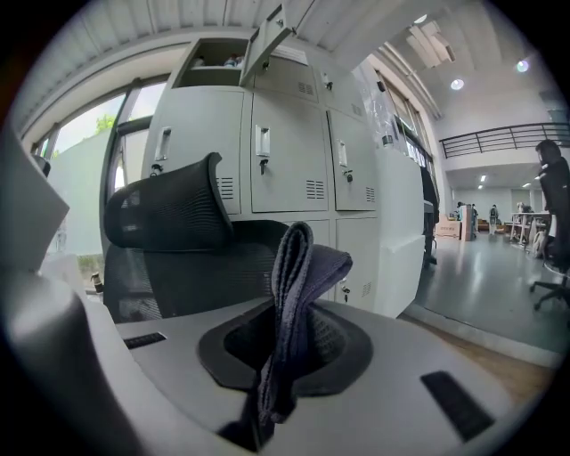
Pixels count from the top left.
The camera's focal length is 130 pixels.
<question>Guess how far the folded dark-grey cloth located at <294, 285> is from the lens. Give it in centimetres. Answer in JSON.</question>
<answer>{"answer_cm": 8.7}</answer>
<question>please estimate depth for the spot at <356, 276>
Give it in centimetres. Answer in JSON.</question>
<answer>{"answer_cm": 54.9}</answer>
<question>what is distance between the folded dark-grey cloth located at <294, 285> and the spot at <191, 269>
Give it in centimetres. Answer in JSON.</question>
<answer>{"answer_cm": 20.3}</answer>
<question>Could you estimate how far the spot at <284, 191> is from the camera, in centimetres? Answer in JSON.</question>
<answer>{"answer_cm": 40.4}</answer>
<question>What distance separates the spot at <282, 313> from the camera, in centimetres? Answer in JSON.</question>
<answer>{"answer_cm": 8.1}</answer>
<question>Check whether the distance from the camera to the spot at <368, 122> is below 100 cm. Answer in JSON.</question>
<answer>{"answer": true}</answer>
